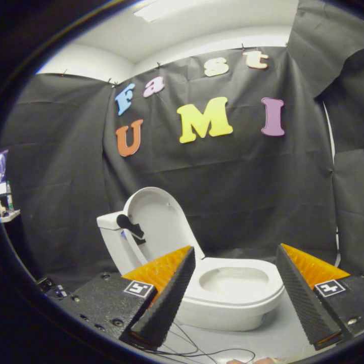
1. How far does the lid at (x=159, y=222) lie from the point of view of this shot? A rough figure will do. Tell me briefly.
68 cm, roughly.
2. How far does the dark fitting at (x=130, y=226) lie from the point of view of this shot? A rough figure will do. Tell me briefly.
51 cm, roughly.
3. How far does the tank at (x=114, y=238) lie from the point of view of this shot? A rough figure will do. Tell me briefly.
50 cm, roughly.
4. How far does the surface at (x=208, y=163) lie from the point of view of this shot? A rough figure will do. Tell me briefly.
114 cm, roughly.
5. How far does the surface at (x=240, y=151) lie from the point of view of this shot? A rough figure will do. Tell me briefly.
102 cm, roughly.
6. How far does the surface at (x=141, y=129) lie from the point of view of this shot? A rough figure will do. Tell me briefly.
139 cm, roughly.
